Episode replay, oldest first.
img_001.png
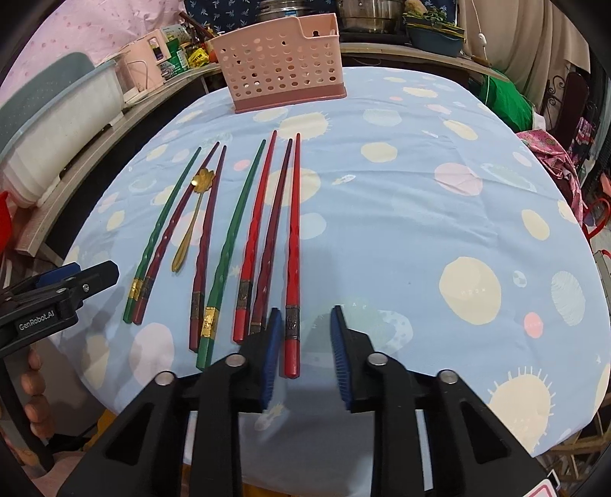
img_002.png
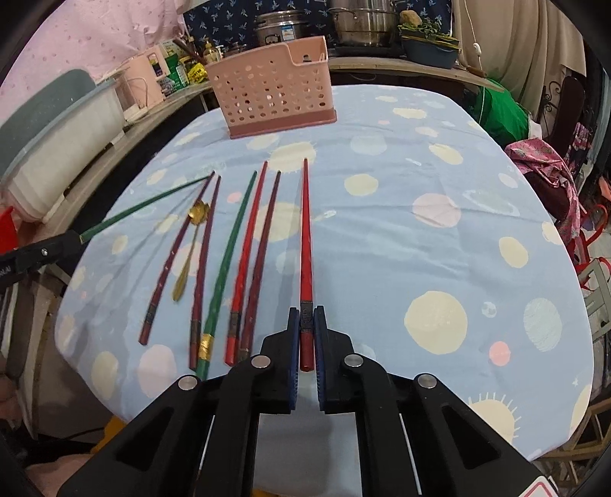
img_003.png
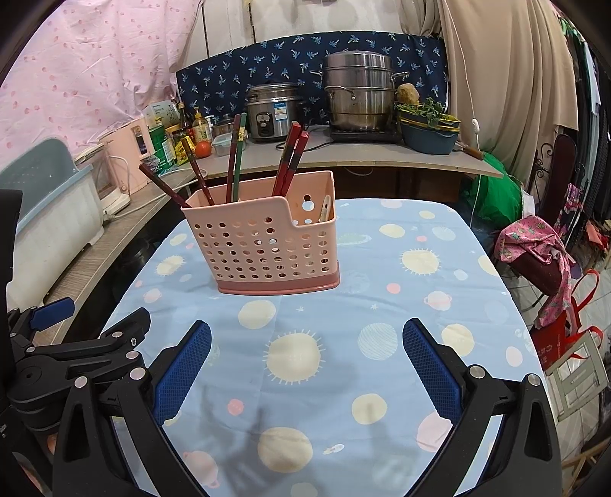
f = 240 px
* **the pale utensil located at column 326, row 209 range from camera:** 30.5 cm
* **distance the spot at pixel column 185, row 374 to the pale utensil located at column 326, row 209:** 26.2 cm
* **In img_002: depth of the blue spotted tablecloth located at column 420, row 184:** 21.7 cm
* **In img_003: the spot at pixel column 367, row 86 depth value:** 66.3 cm
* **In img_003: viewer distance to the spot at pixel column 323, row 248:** 28.9 cm
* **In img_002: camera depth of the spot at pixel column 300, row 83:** 28.0 cm
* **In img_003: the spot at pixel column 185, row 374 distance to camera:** 8.0 cm
